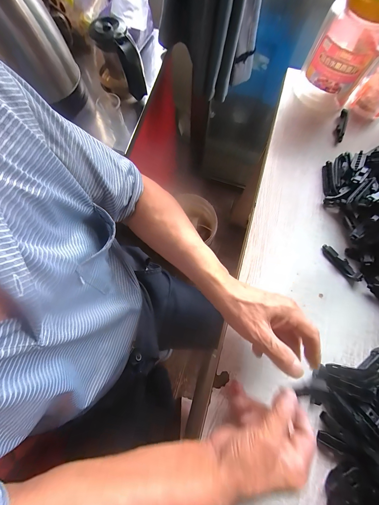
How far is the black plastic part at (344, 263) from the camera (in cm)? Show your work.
Opposite edges: (322, 245), (360, 281)
True size ≈ 8.6 cm
Size in the image = √((360 − 322)² + (281 − 245)²) = 52 px
Focal length ≈ 210 px
Distance from the camera = focal length × true size / size in the image = 210 × 8.6 / 52 = 34.7 cm
